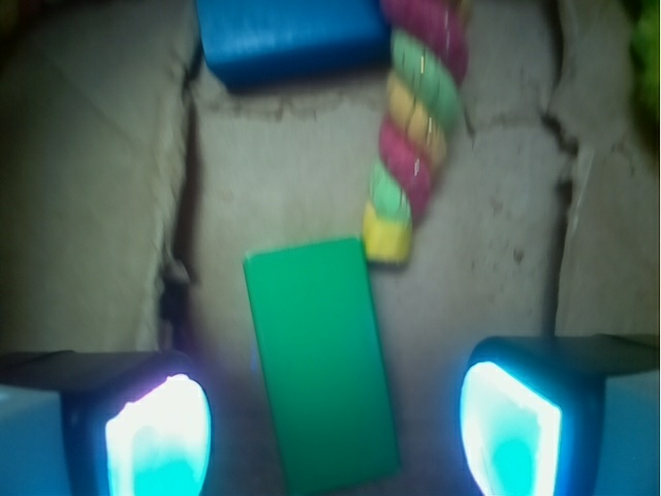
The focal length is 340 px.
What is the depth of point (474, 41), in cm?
8.8
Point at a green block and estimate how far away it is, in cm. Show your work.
Position in the image: (311, 295)
Endpoints: (265, 377), (381, 356)
Size in the image = sqrt((381 - 265)**2 + (377 - 356)**2) = 118 px
Real size ~ 2.8 cm
Depth = focal length * real size / size in the image = 340 * 2.8 / 118 = 8.1 cm
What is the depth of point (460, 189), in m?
0.089
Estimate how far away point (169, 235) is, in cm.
9.2
